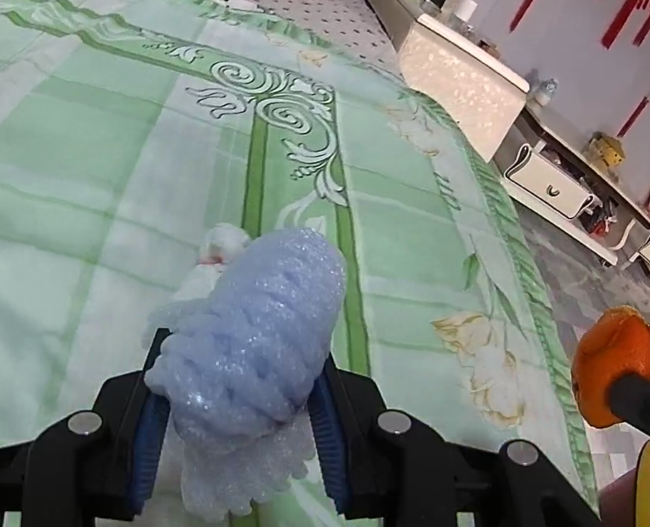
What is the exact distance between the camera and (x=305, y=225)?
37.4 cm

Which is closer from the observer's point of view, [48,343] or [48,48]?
[48,343]

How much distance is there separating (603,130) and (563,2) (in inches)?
39.77

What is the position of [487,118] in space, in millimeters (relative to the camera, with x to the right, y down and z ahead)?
(534, -444, 1285)

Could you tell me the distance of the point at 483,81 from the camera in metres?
1.209

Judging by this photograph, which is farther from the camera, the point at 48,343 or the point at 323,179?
the point at 323,179

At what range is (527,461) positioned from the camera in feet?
0.240

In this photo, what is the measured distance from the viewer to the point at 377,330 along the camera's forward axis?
13.13 inches

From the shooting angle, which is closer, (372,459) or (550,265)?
(372,459)

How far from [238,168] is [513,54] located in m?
2.514

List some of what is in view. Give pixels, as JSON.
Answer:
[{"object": "blue foam fruit net", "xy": [253, 329]}]

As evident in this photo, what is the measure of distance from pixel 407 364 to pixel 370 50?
37.37 inches

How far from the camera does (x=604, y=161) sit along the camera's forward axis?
2.411m

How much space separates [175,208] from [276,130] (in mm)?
185

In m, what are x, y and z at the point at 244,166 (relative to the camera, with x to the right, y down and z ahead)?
(-0.072, -0.088, 0.388)

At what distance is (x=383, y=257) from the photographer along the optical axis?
389 millimetres

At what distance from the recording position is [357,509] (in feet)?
0.232

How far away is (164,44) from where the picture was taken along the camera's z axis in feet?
1.564
